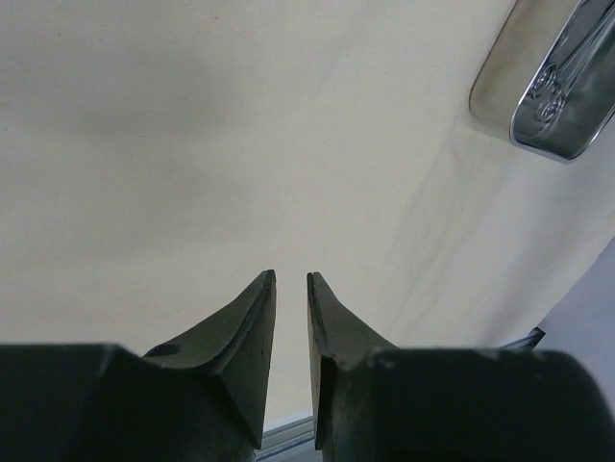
Depth to the surface at (312, 17), please. Answer in cm.
19.4
Say the depth of the surface at (536, 21). Answer in cm.
24.7
What's the range from the camera to the surface at (166, 29), in cm?
16.5
